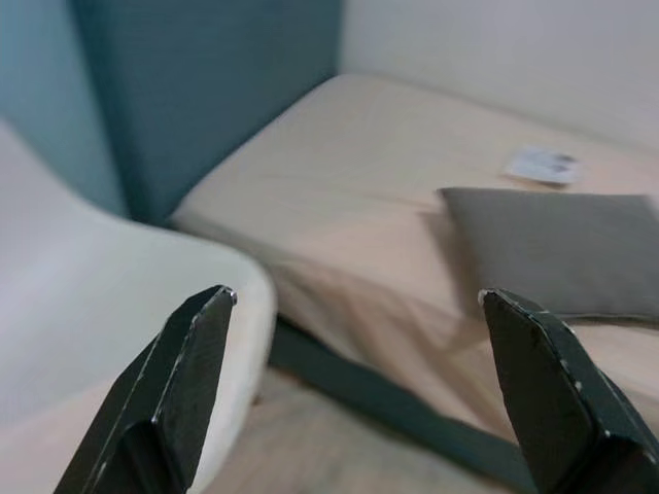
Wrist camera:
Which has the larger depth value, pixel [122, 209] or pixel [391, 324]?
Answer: pixel [122, 209]
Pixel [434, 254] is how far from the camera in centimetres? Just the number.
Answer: 75.4
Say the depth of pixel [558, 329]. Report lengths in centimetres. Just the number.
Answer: 8.4
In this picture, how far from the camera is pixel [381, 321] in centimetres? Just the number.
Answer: 70.9
